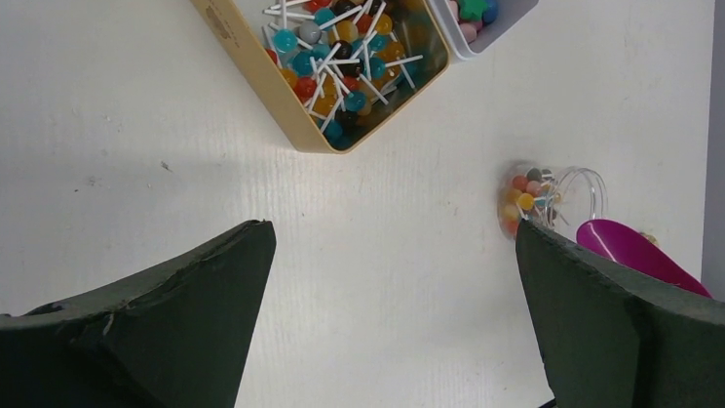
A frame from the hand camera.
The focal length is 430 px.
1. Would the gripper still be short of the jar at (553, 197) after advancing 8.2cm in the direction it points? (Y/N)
Y
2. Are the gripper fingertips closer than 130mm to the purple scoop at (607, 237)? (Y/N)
N
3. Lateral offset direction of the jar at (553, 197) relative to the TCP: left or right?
Right
